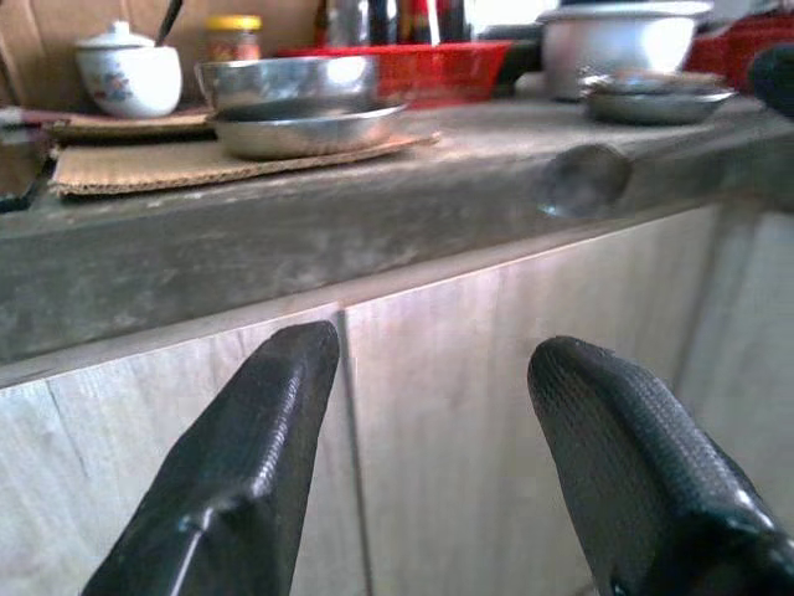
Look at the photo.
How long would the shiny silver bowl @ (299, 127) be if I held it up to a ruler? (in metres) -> approx. 0.136 metres
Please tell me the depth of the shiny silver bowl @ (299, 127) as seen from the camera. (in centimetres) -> approx. 35.2 centimetres
